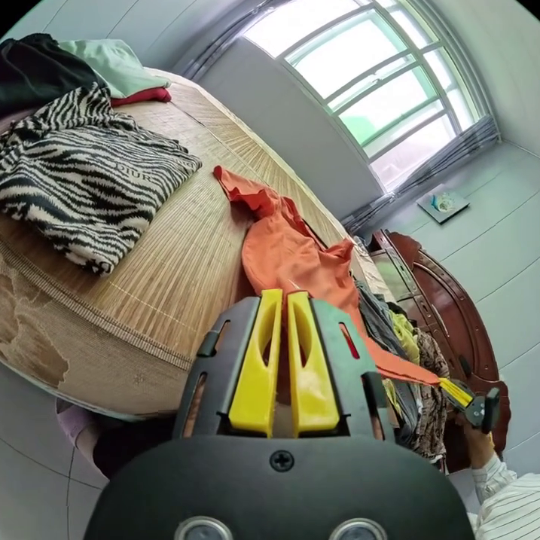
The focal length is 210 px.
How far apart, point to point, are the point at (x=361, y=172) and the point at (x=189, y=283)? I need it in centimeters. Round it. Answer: 265
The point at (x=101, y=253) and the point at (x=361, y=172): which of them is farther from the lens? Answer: point at (x=361, y=172)
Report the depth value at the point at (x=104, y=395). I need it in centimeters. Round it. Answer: 18
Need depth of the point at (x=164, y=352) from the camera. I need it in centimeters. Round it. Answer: 19
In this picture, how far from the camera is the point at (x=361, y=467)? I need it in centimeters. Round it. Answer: 4
